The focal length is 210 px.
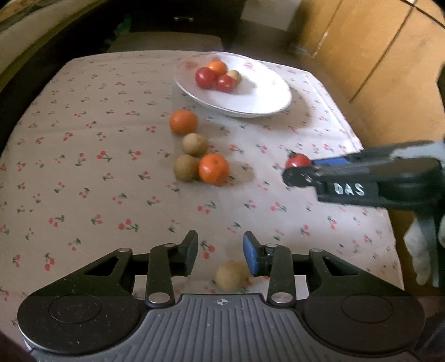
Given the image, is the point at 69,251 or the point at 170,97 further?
the point at 170,97

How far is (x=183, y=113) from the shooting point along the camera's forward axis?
23.2cm

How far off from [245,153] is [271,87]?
15.9 cm

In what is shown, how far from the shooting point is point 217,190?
0.226m

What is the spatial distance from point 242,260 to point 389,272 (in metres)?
0.237

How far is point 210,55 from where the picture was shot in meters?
0.326

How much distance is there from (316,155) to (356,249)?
0.495 feet

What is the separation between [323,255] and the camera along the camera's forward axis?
3.49 inches

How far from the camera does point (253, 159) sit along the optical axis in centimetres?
25.8

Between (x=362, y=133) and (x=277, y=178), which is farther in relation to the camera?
(x=362, y=133)

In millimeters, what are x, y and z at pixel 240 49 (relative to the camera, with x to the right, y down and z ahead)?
(109, -801, 1007)

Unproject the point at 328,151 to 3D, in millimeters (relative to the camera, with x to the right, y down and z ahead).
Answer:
(172, -61, 303)

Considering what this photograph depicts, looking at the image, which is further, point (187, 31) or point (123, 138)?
point (187, 31)

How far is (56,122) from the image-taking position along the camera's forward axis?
21.5cm

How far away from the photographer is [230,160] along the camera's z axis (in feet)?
0.820

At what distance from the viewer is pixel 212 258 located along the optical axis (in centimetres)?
18.9

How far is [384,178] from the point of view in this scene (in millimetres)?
82

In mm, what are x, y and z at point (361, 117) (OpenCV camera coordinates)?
(603, -307, 710)

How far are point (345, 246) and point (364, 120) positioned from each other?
0.746 metres

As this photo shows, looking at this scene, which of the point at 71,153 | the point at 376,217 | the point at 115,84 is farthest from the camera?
the point at 115,84

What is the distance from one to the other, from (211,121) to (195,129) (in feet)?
0.121

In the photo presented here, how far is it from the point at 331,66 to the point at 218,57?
849mm

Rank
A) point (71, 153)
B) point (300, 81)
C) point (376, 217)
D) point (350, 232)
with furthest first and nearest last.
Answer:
1. point (300, 81)
2. point (376, 217)
3. point (350, 232)
4. point (71, 153)
